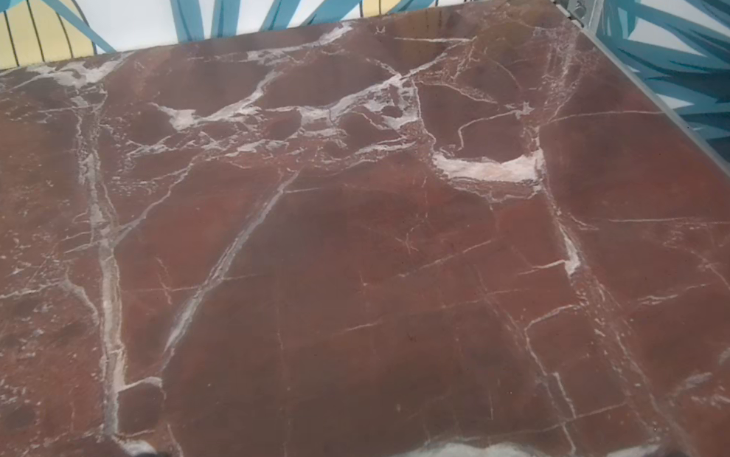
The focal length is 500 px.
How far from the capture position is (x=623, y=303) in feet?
0.732

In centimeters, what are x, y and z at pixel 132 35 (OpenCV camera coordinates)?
(-19.1, -15.0, 42.1)

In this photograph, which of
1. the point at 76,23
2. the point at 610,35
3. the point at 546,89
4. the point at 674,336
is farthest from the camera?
the point at 610,35

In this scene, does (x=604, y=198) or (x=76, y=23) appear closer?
(x=604, y=198)

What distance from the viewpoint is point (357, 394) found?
0.208m

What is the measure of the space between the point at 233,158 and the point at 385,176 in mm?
93

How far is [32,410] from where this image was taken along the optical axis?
215mm

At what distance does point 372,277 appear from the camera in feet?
0.799

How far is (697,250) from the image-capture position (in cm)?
23.8

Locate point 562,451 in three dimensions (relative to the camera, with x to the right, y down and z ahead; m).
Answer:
(0.075, 0.077, 0.187)

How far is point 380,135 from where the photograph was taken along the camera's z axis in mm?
311

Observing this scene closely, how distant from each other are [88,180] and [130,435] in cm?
15.5

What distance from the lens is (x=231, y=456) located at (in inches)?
7.76

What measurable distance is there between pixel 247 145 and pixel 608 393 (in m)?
0.234

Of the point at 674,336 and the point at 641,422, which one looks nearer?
the point at 641,422

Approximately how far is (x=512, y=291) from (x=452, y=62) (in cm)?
19.1

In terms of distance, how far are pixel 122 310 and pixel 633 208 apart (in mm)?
260

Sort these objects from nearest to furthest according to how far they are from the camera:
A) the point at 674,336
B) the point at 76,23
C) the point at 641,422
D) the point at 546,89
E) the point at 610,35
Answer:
1. the point at 641,422
2. the point at 674,336
3. the point at 546,89
4. the point at 76,23
5. the point at 610,35

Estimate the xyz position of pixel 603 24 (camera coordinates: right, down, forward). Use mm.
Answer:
(229, -183, 450)

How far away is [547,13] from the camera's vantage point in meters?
0.395

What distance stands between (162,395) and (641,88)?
0.334m

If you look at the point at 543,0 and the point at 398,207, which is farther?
the point at 543,0

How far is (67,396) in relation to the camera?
21.8cm
